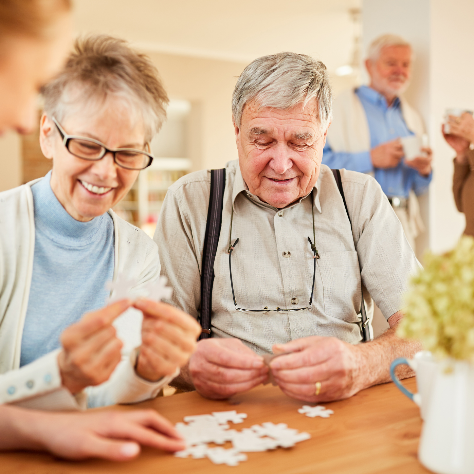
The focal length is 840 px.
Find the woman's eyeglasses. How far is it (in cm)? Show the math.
Position in the image: (101, 150)
Opposite edges: (50, 119), (151, 163)
Size in pixels = √((151 - 50)² + (163 - 119)²) = 110 px
True size ≈ 14.5 cm
Depth = focal length × true size / size in pixels = 840 × 14.5 / 110 = 110.7 cm
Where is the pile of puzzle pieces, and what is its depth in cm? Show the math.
Position in the image: (238, 439)
Opposite edges: (180, 433), (310, 438)
Size in pixels = √((310 - 180)² + (438 - 433)²) = 130 px
True size ≈ 15.7 cm
Depth = focal length × true size / size in pixels = 840 × 15.7 / 130 = 101.4 cm
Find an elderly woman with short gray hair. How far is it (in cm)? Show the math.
Position in the image: (57, 261)
Opposite edges: (8, 400), (128, 47)
Size in pixels = √((128 - 8)² + (400 - 47)²) = 373 px
True size ≈ 49.4 cm
Depth = focal length × true size / size in pixels = 840 × 49.4 / 373 = 111.2 cm
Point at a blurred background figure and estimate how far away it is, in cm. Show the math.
Position in the image: (382, 132)
Opposite edges: (370, 45), (413, 248)
Size in pixels = √((413 - 370)² + (248 - 45)²) = 208 px
True size ≈ 68.3 cm
Depth = focal length × true size / size in pixels = 840 × 68.3 / 208 = 275.8 cm
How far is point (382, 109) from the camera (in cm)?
281.2
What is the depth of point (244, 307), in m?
1.489
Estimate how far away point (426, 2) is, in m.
2.970
